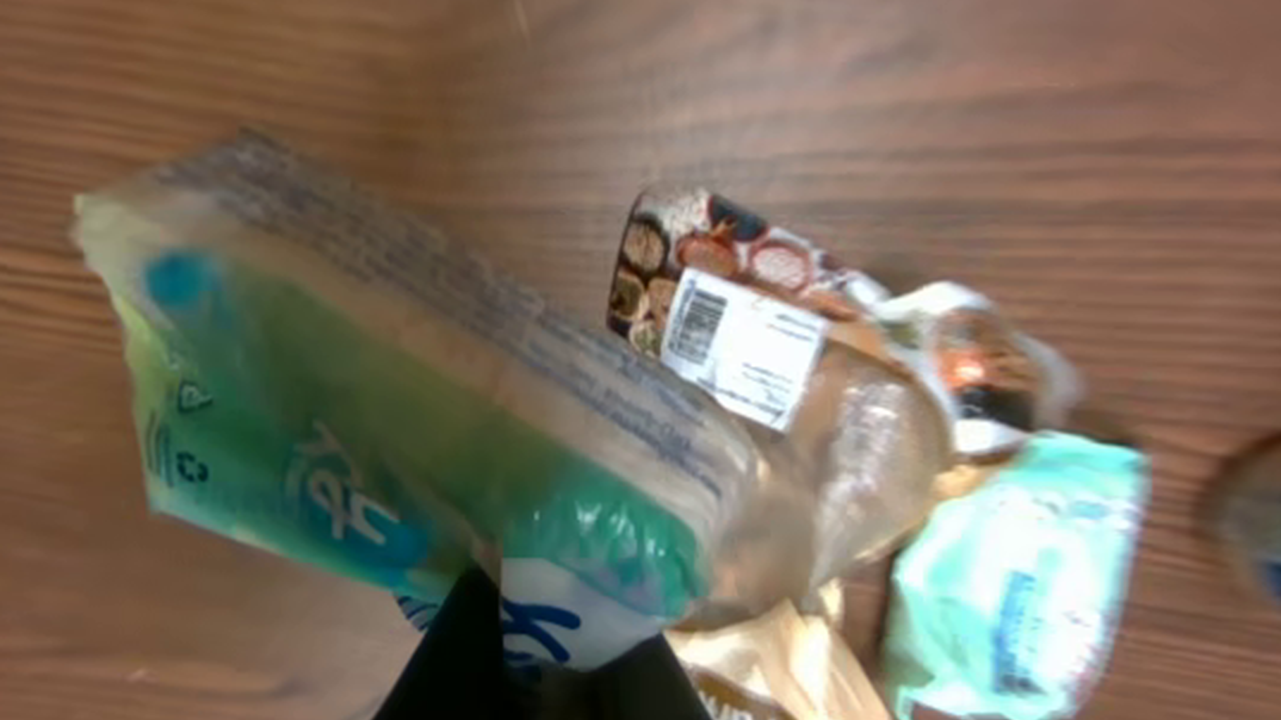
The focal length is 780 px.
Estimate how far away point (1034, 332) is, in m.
0.285
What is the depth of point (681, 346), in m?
0.263
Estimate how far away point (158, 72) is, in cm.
26.8
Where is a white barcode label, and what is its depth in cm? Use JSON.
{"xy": [740, 339], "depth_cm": 25.3}
